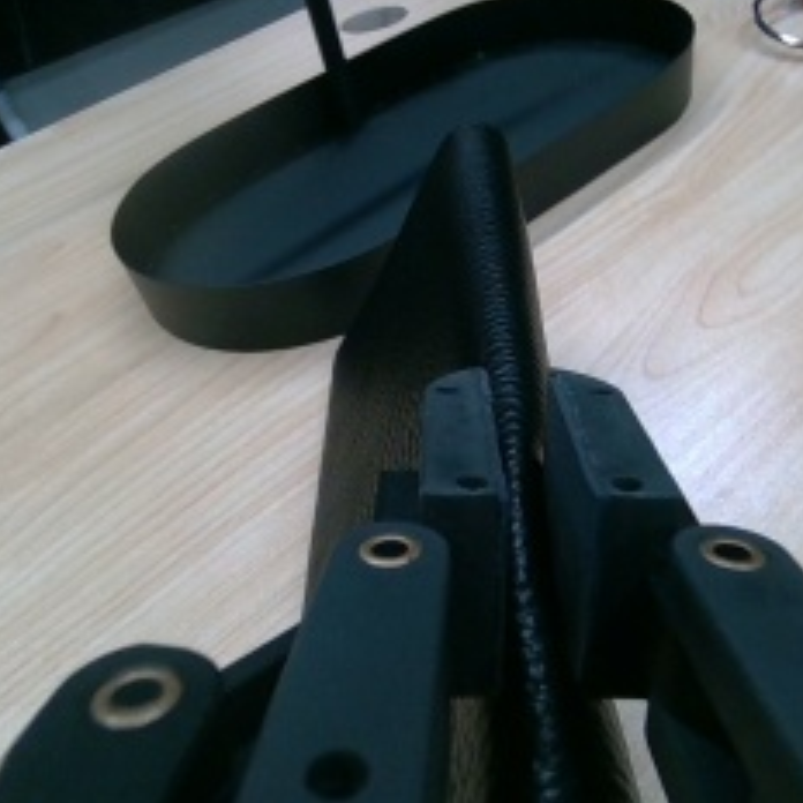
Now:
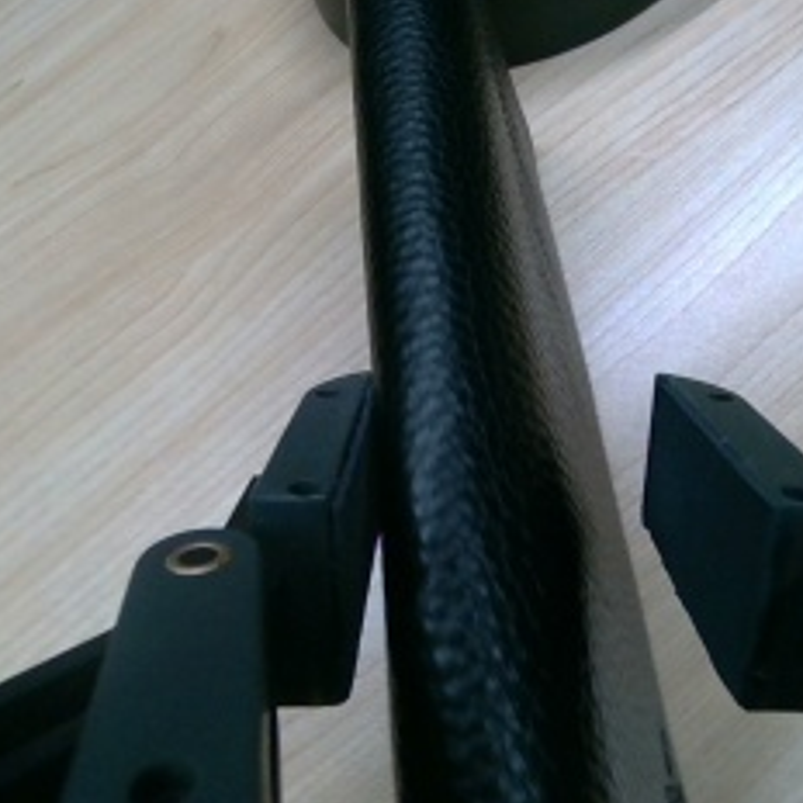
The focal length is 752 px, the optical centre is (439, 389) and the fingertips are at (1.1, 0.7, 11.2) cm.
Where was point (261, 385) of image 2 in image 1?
[17, 632]
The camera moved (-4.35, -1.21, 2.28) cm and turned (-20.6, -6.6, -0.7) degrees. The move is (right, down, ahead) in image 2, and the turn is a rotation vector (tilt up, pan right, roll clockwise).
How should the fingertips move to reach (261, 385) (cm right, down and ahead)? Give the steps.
Match in image 1: (17, 632)
Lens distortion: small
Without the rotation = (17, 632) rotated by (20.6, 6.6, 0.7) degrees = (140, 344)
Disparity in x = 140 - 261 = -121 px
Pixels from centre = 140 - 439 = -299 px
Depth = (focal length * move right - pixels from centre * move ahead) / disparity = (752 * (-4.35) - (-299) * 2.28) / (-121) = (-3271.2 - (-681.72)) / (-121) = -2589.48 / (-121) = 21.4 cm
Right of the camera = (x - centre x) * depth / focal length = (261 - 439) * 21.4 / 752 = -5.1 cm
Down from the camera = (y - centre y) * depth / focal length = (385 - 389) * 21.4 / 752 = -0.1 cm
Offset = (right, down, depth) - fingertips = (-5.1, -0.1, 21.4) - (1.1, 0.7, 11.2) = (-6.2, -0.8, 10.2) cm
Is that point where the fingertips would close? no
